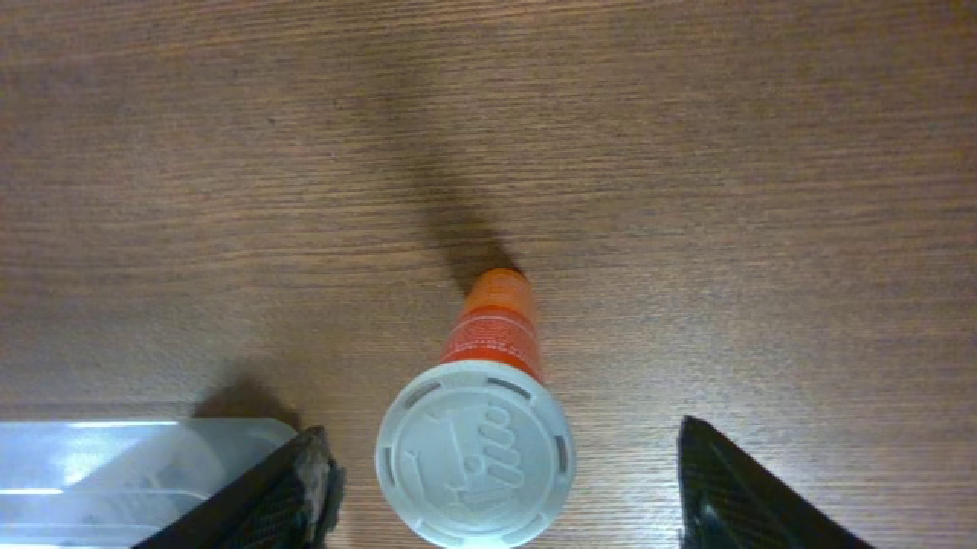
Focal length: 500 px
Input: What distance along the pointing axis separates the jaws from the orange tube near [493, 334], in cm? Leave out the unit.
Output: 2.4
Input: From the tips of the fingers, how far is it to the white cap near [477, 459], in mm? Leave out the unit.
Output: 13
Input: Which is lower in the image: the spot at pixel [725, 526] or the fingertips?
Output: the spot at pixel [725, 526]
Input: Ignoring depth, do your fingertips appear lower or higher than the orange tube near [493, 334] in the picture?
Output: lower
